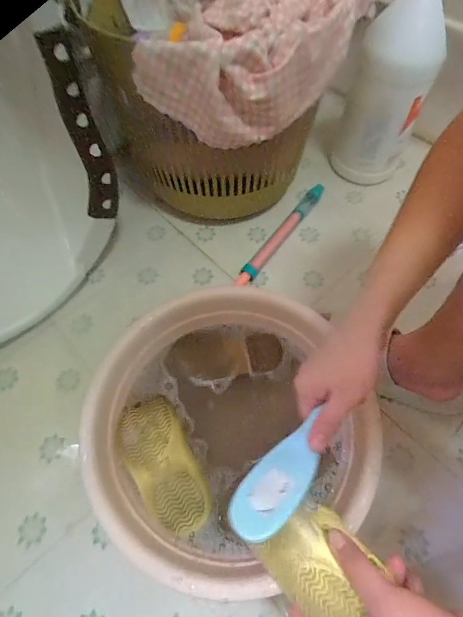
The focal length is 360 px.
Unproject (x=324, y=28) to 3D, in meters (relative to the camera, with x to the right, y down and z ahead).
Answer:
(0.113, -0.339, 0.440)

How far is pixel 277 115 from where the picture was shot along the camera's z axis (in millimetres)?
491

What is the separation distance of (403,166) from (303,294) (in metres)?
0.387

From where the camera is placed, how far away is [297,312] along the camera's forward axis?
52.5 cm

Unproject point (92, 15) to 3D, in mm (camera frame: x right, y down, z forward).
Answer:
(-238, -500, 619)

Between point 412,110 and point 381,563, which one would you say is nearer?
point 381,563

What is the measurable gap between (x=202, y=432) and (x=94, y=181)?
41.2cm

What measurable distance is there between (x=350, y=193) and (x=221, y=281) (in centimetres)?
34.9

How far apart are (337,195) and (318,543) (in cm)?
66.4

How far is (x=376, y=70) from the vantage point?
61.5 centimetres

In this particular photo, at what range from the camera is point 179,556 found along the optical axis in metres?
0.389

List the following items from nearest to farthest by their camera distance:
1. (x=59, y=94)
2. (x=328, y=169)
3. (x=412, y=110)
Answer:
1. (x=59, y=94)
2. (x=412, y=110)
3. (x=328, y=169)

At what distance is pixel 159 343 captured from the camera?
51.9 centimetres

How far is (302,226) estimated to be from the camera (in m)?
0.739

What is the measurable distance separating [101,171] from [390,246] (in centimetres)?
44.0

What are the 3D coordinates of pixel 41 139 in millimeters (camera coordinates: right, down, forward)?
(-292, -260, 557)

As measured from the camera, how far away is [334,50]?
477mm

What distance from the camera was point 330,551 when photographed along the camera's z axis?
0.314 m

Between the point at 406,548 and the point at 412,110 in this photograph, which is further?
the point at 412,110

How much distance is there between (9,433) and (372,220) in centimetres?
75.8

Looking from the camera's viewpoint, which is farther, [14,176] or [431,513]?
[14,176]

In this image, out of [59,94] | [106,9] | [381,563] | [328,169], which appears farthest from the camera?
[328,169]

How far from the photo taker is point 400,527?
19.73 inches
